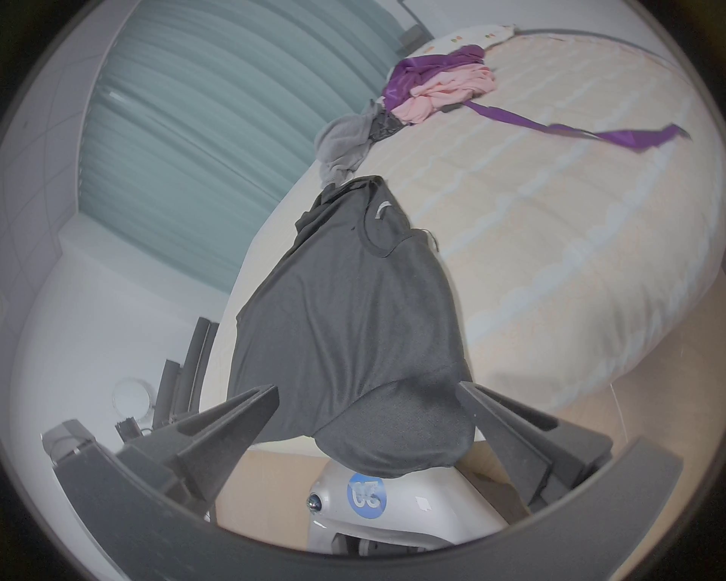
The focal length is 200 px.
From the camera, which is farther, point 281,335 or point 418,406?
point 281,335

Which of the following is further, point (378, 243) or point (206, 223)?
point (206, 223)

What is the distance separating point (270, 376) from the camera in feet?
0.994

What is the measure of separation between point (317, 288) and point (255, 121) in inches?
65.07

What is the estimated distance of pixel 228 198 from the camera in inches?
58.71

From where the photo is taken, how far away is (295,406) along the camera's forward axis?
224mm

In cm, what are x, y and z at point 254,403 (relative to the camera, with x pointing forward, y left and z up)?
(7.0, 4.6, -4.8)

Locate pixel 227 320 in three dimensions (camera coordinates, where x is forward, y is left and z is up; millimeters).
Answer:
(833, 654, -145)

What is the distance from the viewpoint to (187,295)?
6.531 feet

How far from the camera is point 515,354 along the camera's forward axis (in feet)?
0.334

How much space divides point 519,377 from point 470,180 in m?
0.198

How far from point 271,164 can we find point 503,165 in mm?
1749

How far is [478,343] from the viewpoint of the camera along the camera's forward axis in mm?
120

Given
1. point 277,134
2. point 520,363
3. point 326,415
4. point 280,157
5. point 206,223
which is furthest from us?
point 206,223

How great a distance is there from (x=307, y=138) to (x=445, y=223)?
1.620 meters

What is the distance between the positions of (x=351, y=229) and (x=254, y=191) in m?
1.707

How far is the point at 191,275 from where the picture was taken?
6.748ft

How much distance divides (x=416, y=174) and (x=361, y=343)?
247 mm

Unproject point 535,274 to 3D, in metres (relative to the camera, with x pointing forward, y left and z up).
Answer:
(0.109, -0.120, 0.011)

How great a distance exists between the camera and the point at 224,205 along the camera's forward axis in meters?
1.530

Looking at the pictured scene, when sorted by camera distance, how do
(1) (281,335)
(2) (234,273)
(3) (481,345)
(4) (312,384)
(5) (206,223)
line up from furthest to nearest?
(2) (234,273) > (5) (206,223) > (1) (281,335) > (4) (312,384) > (3) (481,345)

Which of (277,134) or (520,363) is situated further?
(277,134)

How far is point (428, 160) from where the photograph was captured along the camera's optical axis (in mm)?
253
